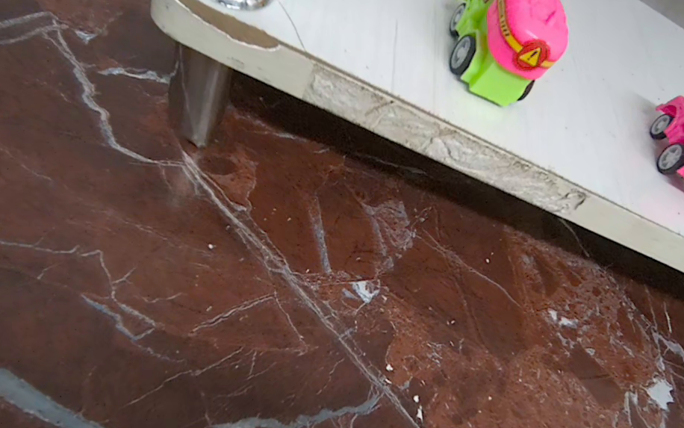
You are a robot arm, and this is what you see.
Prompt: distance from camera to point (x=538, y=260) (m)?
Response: 0.272m

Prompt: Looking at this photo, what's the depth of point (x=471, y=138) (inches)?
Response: 7.4in

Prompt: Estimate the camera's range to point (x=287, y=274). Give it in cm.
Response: 20.1cm

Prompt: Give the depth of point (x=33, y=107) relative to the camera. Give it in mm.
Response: 194mm

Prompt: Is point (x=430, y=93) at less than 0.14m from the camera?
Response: No

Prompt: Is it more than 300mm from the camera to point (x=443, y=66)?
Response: No

